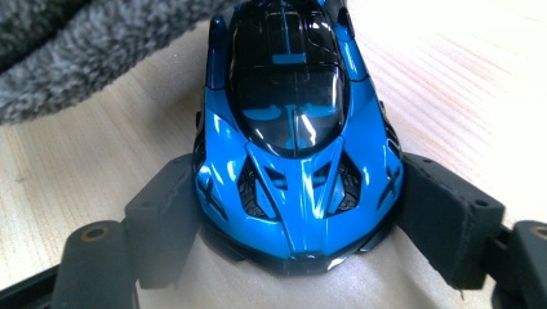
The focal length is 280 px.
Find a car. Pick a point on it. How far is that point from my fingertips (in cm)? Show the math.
Where the fingertips would meet: pixel (295, 170), depth ≈ 11.2 cm
Car: pixel (297, 164), depth ≈ 7.9 cm
Ahead = object depth − fingertip depth = 7.9 − 11.2 = -3.3 cm
Right of the fingertips ≈ -0.2 cm
Down from the fingertips ≈ -0.4 cm
Total distance = √(ahead² + right² + down²) = √((-3.3)² + (-0.2)² + (-0.4)²) = 3.3 cm
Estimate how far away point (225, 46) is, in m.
0.097
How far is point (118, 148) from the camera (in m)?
0.119
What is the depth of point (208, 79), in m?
0.093
